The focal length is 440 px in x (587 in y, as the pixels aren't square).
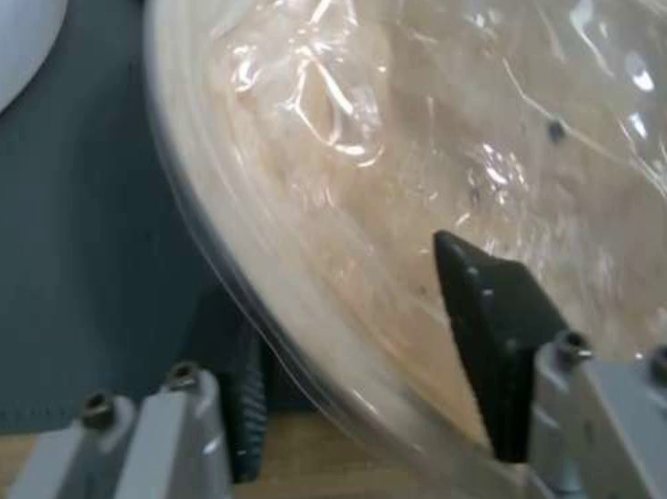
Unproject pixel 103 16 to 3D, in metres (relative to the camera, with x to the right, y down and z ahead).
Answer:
(-0.100, -0.076, 0.184)

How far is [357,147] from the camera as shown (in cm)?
15.8

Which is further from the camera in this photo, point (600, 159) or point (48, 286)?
point (600, 159)

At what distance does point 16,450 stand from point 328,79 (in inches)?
4.97

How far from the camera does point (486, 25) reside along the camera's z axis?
0.172m

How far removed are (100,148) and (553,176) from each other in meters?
0.167

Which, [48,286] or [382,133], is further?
[382,133]

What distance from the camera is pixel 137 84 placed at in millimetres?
171

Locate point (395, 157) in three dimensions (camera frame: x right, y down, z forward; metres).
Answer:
(0.023, -0.025, 0.162)

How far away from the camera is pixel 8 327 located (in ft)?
0.388

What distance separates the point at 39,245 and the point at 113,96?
56 millimetres

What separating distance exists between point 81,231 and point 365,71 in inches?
4.18

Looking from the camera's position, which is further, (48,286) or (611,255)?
(611,255)

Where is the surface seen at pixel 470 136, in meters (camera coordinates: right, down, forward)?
(0.052, -0.033, 0.168)

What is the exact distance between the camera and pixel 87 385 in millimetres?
118

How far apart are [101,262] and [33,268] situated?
1.8 cm

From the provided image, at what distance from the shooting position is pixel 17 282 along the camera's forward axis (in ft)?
0.407

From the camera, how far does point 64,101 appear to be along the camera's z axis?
0.158m

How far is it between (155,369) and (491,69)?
145 millimetres

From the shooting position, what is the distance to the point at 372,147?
0.160 metres

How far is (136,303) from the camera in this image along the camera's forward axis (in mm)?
132
